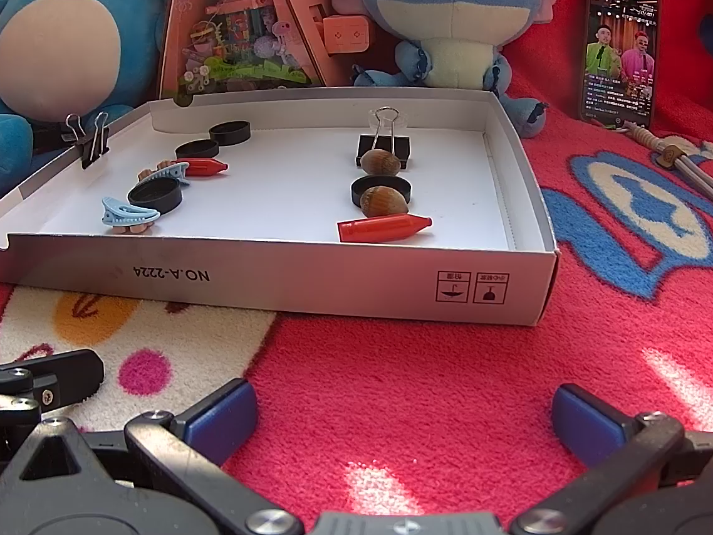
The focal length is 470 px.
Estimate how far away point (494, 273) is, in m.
0.166
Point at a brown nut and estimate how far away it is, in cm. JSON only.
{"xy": [381, 199], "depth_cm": 22.9}
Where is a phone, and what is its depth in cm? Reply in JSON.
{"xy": [621, 15], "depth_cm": 37.6}
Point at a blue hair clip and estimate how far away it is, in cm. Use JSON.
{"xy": [123, 216], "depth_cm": 22.2}
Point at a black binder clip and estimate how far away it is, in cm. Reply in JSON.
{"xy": [384, 143], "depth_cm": 29.7}
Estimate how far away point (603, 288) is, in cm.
20.2
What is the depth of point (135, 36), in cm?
33.2
